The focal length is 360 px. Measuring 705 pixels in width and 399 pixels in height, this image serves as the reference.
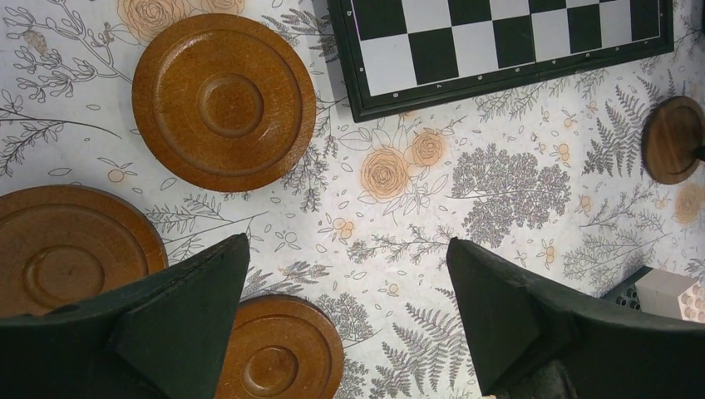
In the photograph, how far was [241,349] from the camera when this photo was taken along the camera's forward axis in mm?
248

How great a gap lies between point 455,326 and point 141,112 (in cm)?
28.8

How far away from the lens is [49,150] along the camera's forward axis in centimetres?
20.7

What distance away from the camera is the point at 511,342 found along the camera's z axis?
9.4 centimetres

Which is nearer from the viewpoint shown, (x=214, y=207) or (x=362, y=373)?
(x=214, y=207)

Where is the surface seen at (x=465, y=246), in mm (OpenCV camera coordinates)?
(42, 16, 135)

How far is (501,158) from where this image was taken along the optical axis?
0.31m

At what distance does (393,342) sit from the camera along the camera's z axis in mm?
296

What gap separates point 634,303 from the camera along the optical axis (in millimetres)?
370

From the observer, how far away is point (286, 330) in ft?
0.84

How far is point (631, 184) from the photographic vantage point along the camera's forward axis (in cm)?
36.1

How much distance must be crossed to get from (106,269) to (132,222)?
0.03 m

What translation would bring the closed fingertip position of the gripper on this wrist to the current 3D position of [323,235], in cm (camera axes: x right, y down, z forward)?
(-2.0, 0.5, 11.6)

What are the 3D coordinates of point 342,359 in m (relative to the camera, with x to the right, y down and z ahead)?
(-0.009, 0.119, 0.271)

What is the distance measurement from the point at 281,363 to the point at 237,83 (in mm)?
198

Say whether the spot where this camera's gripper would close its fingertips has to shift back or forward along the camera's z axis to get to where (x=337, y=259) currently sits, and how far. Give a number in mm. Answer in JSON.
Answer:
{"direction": "forward", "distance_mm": 122}

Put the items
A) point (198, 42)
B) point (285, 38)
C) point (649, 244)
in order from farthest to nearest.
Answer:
point (649, 244) → point (285, 38) → point (198, 42)

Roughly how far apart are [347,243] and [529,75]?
0.19 m

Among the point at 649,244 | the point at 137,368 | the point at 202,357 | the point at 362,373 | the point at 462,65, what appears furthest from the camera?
the point at 649,244

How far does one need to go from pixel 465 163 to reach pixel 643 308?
0.27 metres

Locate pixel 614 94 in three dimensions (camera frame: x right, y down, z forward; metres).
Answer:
(0.249, -0.104, 0.338)

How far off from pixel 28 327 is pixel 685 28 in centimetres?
52.2

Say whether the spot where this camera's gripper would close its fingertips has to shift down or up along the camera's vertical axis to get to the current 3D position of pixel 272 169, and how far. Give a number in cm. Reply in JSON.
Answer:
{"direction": "up", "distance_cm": 4.1}

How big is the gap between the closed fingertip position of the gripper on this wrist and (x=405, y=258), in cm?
14.9

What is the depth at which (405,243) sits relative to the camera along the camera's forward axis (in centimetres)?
28.8

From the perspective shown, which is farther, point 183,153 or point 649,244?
point 649,244

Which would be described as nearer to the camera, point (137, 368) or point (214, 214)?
point (137, 368)
